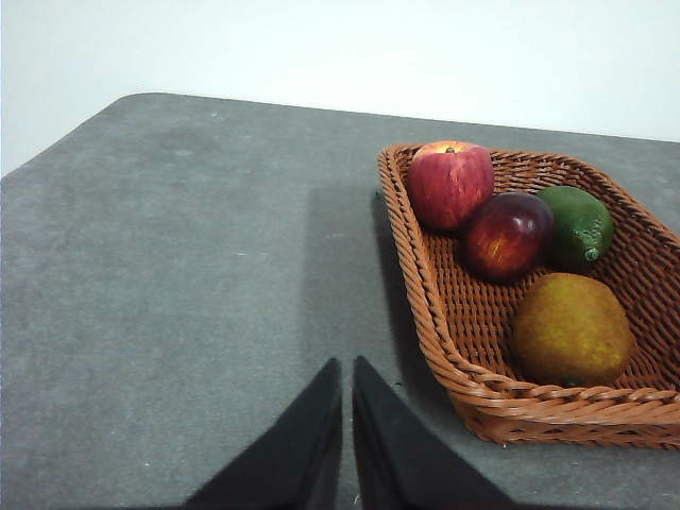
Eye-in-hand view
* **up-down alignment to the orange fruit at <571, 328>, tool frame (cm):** 5 down
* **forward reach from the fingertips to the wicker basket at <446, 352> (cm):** 8
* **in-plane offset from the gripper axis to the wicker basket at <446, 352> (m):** 0.04 to the right, 0.05 down
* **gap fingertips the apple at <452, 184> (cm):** 27
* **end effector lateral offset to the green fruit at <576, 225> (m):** 0.16 to the right
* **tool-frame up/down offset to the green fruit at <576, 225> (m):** 0.03 down
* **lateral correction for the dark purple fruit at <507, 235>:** right
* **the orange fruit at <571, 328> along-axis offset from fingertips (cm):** 12
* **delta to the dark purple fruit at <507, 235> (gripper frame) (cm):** 11 to the right, 3 down, 20 forward
